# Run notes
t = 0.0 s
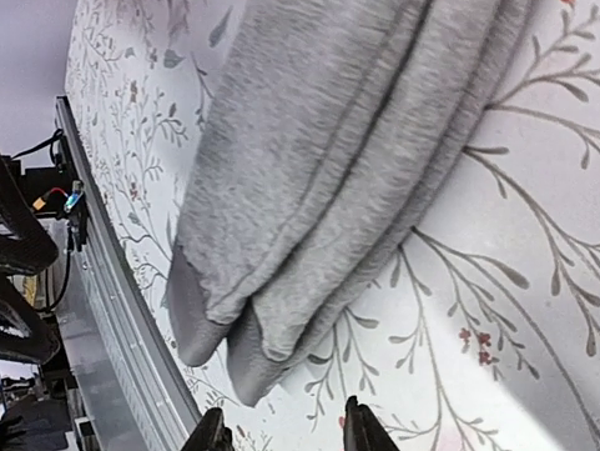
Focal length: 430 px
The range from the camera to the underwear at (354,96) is 9.7 cm.
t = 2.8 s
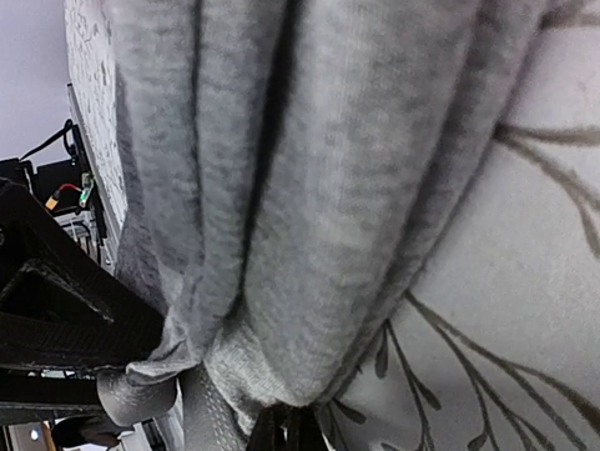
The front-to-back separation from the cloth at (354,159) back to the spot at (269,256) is 2.1 cm.
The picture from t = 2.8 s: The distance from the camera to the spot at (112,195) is 32.4 cm.
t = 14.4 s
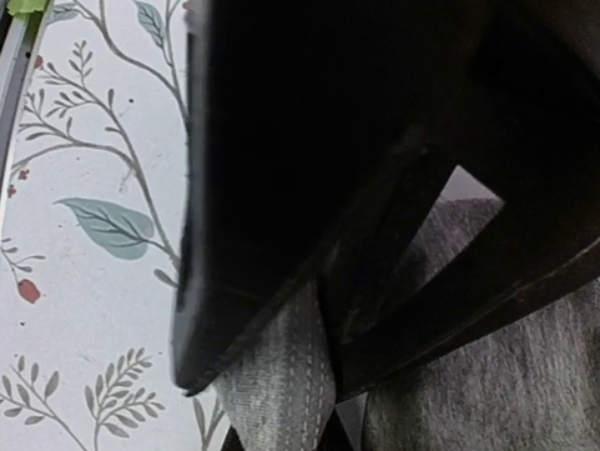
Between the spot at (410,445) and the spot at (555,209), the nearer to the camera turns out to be the spot at (555,209).
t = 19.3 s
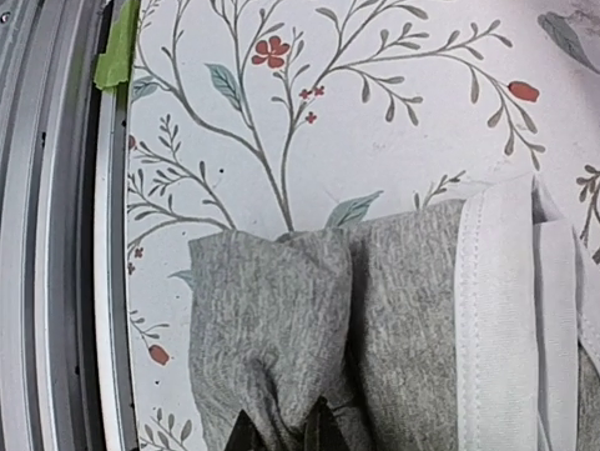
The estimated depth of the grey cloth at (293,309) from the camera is 9.4 cm.
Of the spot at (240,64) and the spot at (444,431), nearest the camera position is the spot at (444,431).
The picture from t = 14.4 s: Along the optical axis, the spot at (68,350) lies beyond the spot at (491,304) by 4.4 cm.
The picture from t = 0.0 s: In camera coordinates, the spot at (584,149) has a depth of 8.1 cm.
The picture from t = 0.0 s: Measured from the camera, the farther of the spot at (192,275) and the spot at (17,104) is the spot at (17,104).
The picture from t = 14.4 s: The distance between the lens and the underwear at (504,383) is 9.6 cm.
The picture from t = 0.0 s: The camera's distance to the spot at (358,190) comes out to 10.9 cm.
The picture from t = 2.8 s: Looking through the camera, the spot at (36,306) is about 14.0 cm away.
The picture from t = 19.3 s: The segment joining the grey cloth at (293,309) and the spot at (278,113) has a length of 8.1 cm.
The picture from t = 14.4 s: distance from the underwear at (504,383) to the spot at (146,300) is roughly 9.8 cm
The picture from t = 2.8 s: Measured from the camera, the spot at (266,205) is 5.8 cm away.
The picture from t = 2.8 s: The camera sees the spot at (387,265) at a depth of 5.2 cm.
